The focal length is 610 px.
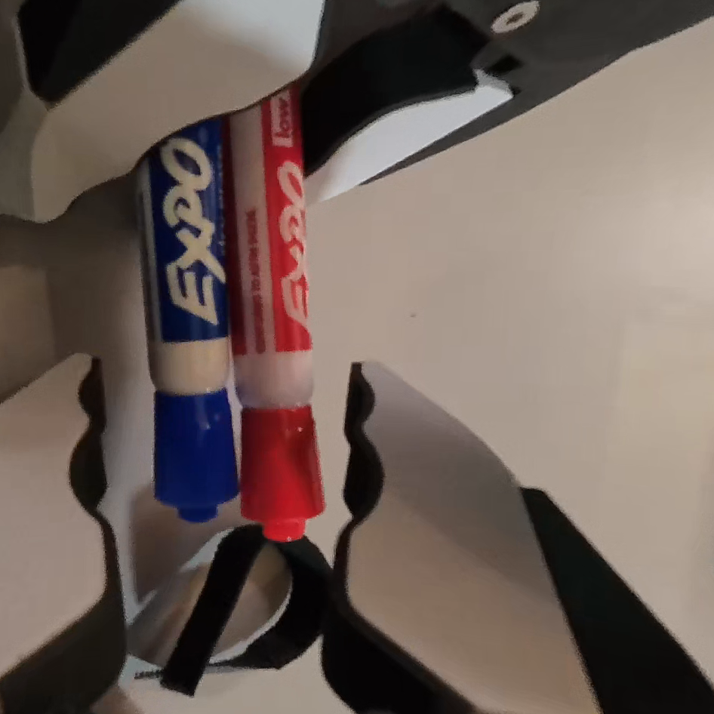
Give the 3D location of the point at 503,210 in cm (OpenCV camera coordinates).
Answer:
(5.5, -5.8, 27.0)

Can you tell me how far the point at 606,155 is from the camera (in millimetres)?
317

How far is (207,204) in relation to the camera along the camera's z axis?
0.111 meters

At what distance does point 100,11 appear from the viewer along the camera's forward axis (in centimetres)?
6.9

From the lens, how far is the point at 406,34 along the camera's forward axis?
0.378ft

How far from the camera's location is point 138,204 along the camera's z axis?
0.111 metres

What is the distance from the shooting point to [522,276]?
0.921ft

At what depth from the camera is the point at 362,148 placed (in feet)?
0.420

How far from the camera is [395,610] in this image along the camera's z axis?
0.074m

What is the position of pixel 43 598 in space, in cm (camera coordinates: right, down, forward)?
(-3.8, 2.9, 6.5)

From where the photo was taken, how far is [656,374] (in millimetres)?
362

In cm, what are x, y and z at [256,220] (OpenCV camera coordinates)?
(-2.1, -2.6, 11.8)
